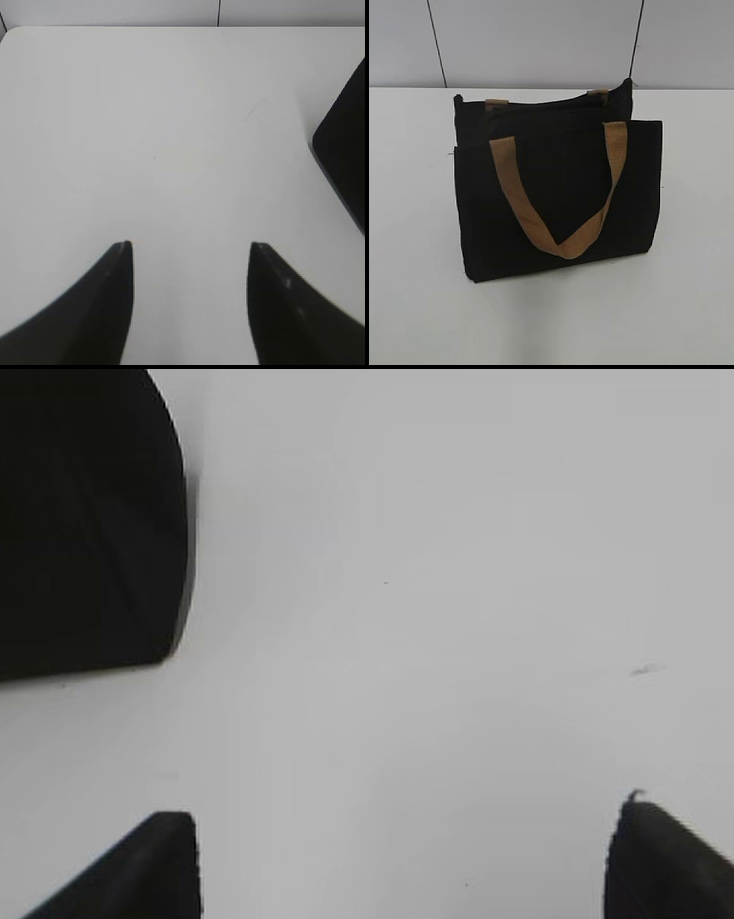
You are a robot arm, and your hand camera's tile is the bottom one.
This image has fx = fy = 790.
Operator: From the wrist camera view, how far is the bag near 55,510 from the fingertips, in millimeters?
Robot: Measured from the fingertips, the bag near 55,510 is 283 millimeters away.
